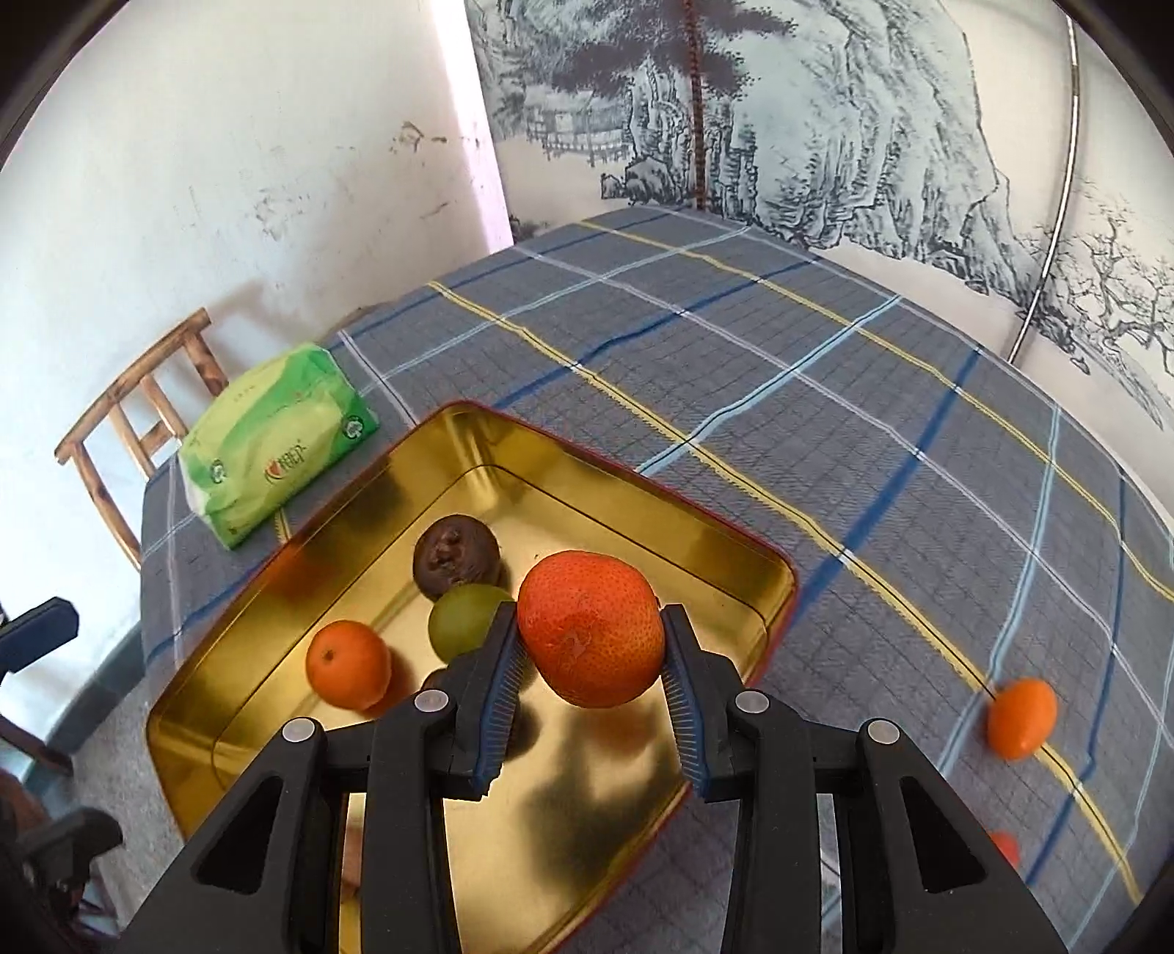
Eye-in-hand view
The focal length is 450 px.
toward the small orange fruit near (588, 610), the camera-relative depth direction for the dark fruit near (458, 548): closer
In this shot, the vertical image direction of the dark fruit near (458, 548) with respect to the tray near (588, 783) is up.
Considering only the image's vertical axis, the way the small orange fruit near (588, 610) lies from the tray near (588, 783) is up.
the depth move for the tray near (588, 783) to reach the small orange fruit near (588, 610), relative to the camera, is closer
